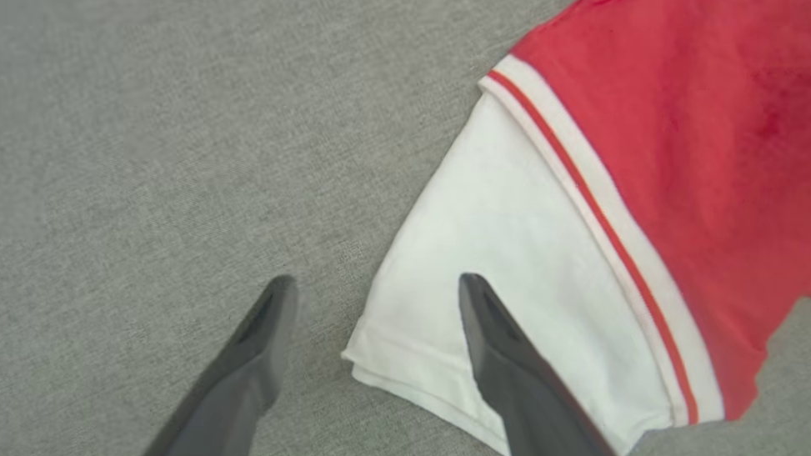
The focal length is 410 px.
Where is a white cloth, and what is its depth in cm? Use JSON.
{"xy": [494, 223], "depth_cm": 15.4}
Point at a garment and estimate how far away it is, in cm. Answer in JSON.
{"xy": [694, 96], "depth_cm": 15.2}
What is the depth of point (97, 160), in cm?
15.7
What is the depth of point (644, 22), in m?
0.154
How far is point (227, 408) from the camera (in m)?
0.072
